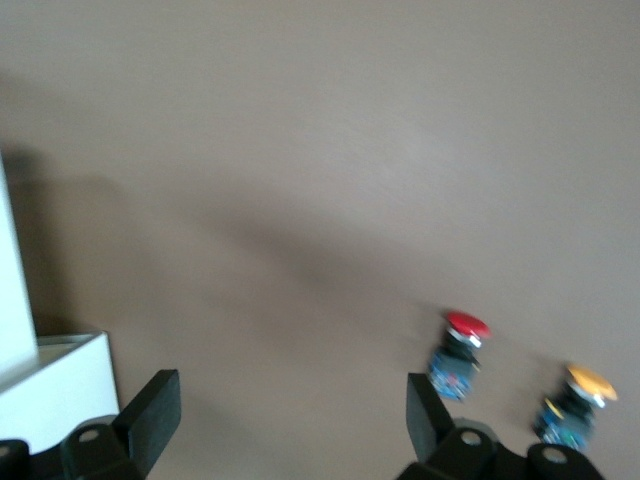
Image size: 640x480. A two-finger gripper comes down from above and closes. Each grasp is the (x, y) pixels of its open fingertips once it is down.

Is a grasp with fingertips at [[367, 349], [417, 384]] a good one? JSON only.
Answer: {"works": false, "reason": "misses"}

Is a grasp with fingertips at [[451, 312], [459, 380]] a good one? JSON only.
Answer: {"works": false, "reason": "finger_hits_object"}

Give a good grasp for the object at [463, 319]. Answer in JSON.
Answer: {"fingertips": [[424, 341], [482, 359]]}

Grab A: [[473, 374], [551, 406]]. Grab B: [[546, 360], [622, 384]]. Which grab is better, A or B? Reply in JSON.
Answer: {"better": "B", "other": "finger_hits_object"}

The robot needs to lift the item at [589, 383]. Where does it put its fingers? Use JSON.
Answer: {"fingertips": [[547, 444], [584, 365]]}

